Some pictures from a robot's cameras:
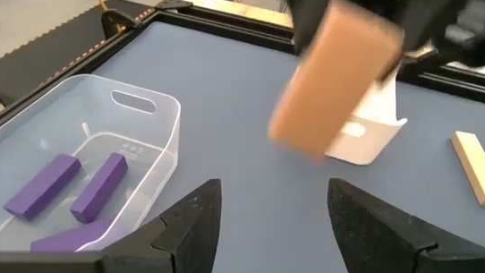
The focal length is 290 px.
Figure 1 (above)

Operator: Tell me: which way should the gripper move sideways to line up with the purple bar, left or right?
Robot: left
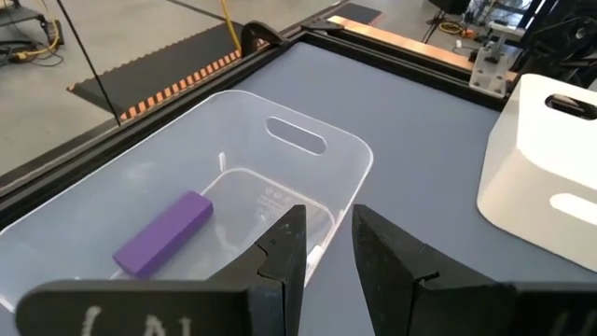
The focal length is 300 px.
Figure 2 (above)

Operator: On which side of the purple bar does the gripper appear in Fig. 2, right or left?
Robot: right
